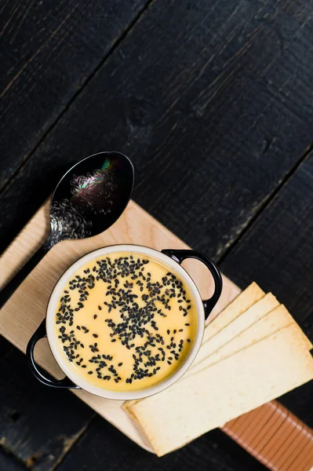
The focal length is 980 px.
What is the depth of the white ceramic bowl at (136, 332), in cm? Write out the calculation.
Edges: (28, 340), (202, 340)
Physical span ≈ 10.4 cm
Apparent span = 202 - 28 = 174 px
Distance = focal length · physical span / apparent span = 980 · 10.4 / 174 = 58.6 cm
